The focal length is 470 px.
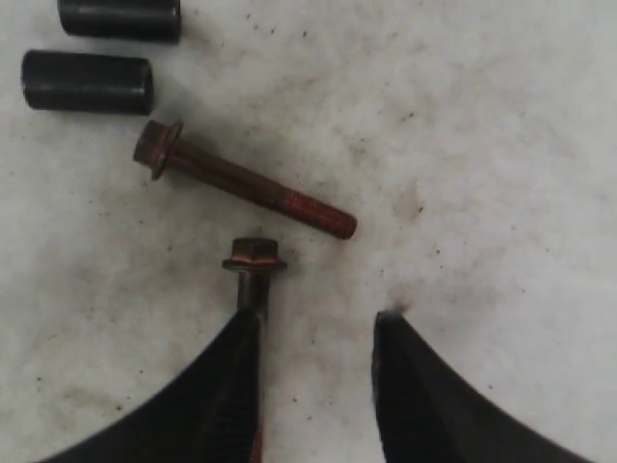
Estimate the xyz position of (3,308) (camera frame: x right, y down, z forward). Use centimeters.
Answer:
(-9.2, 2.9, 14.5)

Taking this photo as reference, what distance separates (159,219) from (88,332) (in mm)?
41

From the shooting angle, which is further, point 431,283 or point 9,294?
point 431,283

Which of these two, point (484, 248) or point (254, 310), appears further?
point (484, 248)

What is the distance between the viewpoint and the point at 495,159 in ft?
0.594

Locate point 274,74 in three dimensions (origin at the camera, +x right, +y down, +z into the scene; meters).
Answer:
(-0.012, -0.047, 0.165)

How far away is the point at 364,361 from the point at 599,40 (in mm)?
157

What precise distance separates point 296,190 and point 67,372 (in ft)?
0.301

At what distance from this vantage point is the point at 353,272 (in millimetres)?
168

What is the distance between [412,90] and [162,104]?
0.291 ft

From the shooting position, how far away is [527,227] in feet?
0.598

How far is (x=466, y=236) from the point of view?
0.177 meters

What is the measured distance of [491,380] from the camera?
0.176 meters

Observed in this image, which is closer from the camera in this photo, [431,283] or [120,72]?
[120,72]

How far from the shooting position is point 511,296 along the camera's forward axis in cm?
17.9

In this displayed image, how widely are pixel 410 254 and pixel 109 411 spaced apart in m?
0.111

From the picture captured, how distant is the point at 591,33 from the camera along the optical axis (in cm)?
19.3

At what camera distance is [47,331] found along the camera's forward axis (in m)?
0.147

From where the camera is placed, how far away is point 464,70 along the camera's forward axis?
0.592 ft

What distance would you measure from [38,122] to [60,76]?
0.070 feet

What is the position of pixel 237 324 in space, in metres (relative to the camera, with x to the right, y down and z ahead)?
(-0.016, 0.025, 0.105)
